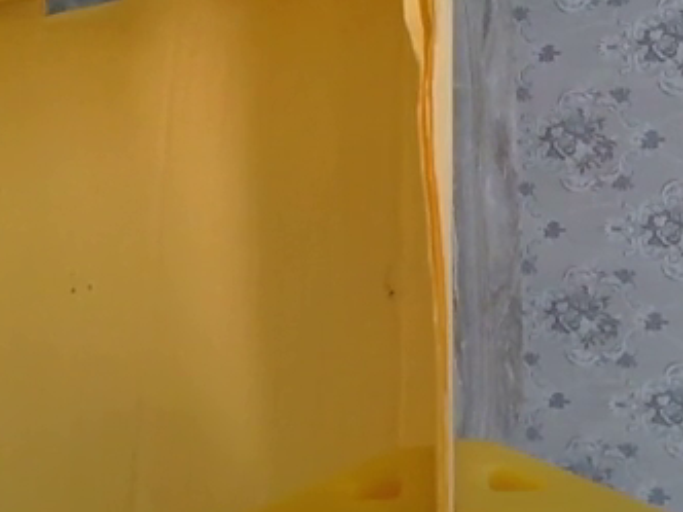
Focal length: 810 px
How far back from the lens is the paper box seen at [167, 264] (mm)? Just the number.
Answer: 144
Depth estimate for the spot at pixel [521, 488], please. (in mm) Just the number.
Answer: 81
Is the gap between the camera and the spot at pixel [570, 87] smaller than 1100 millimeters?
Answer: Yes.
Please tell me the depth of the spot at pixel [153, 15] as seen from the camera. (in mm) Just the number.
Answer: 145
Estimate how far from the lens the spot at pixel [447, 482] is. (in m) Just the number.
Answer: 0.073
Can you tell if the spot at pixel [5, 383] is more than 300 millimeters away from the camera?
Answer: No.
